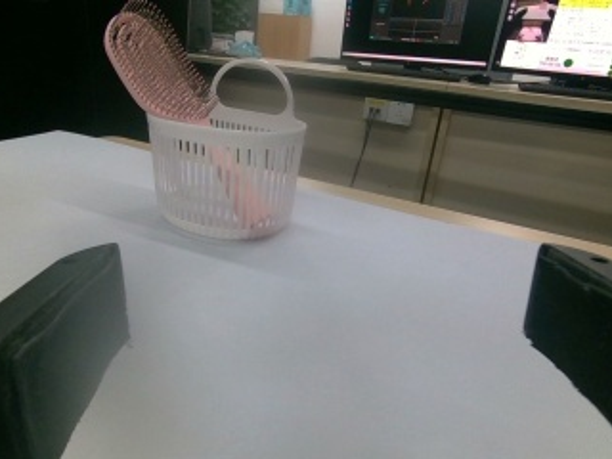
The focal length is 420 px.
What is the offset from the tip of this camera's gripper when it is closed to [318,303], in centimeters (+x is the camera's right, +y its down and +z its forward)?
(0.4, 4.3, 16.7)

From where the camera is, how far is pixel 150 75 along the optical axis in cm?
35.3

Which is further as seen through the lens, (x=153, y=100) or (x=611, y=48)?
(x=611, y=48)

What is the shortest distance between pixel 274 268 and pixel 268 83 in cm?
140.9

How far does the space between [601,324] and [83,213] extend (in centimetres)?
39.8

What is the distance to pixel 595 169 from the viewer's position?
1.33 m

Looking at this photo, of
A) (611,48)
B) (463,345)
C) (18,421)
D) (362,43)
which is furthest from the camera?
(362,43)

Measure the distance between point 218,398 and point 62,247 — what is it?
0.20 m

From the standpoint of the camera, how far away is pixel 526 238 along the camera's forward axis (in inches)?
18.72

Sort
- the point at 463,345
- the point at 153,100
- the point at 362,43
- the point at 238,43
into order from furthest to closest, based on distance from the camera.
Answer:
the point at 238,43
the point at 362,43
the point at 153,100
the point at 463,345

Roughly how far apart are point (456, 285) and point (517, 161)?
126.0 cm

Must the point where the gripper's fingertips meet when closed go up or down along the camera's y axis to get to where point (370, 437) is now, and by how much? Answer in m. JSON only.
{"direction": "down", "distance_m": 0.088}

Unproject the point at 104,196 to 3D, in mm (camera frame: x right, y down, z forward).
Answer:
(-207, -34, 417)

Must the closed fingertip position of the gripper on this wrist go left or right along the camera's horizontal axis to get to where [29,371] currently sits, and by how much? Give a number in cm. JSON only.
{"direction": "left", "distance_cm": 4.2}

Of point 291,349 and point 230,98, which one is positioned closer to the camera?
point 291,349

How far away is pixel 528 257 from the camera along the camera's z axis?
37.4 cm

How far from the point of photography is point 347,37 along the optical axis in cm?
179.1

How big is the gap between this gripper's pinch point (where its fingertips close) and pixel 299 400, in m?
0.12

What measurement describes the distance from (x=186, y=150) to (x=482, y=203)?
1.37 m

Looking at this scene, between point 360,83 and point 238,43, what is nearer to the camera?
point 360,83

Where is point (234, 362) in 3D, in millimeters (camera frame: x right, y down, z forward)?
(-39, 72, 222)

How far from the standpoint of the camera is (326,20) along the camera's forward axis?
2992 mm

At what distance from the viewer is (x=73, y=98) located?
1.15 metres

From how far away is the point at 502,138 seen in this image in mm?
1392

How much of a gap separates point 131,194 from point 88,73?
39.29 inches

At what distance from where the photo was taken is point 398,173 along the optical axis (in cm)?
154.5

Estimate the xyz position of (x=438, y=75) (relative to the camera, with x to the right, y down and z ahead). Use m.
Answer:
(0.492, -0.572, 1.561)
